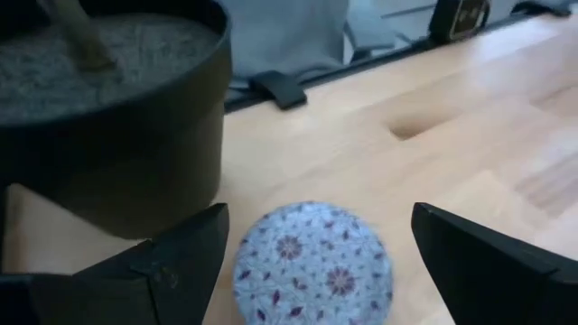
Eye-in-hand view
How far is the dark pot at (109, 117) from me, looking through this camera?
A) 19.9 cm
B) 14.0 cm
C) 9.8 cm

C) 9.8 cm

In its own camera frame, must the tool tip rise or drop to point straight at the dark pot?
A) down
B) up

B) up

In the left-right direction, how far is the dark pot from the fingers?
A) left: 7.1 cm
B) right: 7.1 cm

A) left: 7.1 cm

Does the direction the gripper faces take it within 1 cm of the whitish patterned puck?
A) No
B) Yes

A) No

